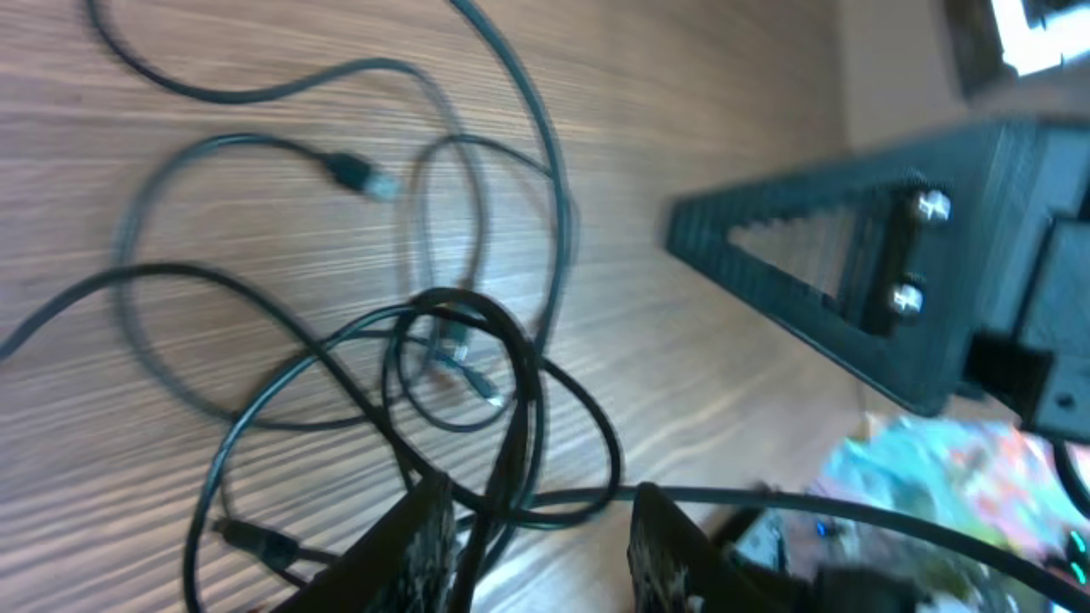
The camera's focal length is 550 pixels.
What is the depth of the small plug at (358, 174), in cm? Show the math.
Real size ~ 3.7 cm
Edges: (323, 157), (398, 194)
Size in pixels = sqrt((398 - 323)**2 + (194 - 157)**2) = 84 px
Distance = focal length * real size / size in pixels = 550 * 3.7 / 84 = 24.2 cm
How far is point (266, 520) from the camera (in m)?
0.225
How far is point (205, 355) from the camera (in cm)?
20.9
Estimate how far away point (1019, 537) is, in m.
2.050
